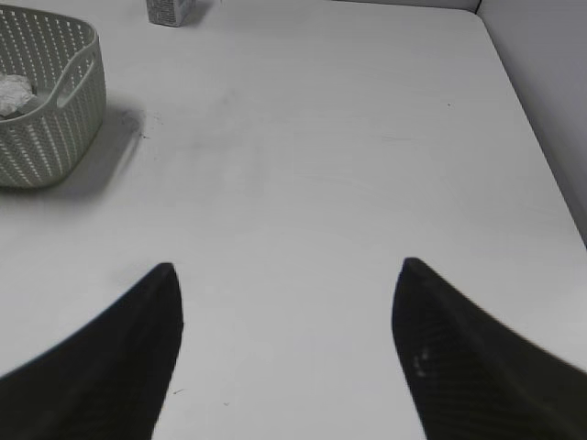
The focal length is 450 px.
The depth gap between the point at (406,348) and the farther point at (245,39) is 0.458 metres.
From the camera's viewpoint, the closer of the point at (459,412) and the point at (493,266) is the point at (459,412).
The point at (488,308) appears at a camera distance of 0.355 metres.
